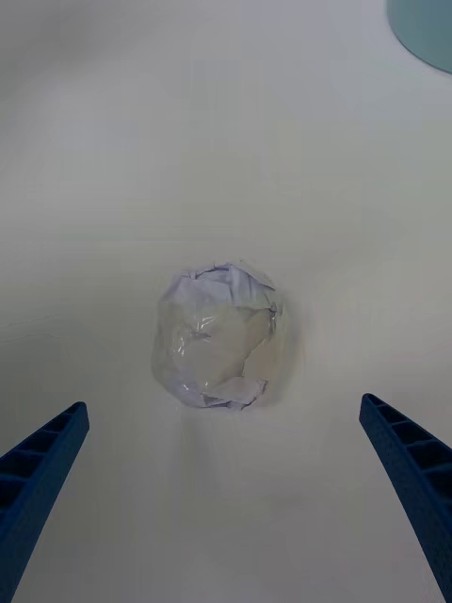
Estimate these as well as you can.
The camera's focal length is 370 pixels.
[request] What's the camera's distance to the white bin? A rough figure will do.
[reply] No white bin visible.
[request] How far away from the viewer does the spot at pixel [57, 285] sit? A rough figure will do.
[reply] 10 inches.
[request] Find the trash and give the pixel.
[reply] [218, 336]
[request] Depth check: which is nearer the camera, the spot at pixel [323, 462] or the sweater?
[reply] Sweater not found.
